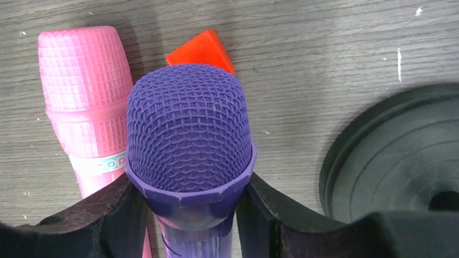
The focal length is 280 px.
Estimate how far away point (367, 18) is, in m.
0.136
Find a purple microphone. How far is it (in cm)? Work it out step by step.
Position in the image: (190, 148)
Endpoints: (129, 176), (249, 176)
Size in the image = 249 - 129 = 120 px
True size ≈ 4.4 cm
Depth = focal length · true size / size in the image = 280 · 4.4 / 120 = 10.3 cm
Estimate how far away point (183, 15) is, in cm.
14.8
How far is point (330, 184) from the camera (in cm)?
15.8
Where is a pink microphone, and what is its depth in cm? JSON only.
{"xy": [84, 70], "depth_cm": 12.4}
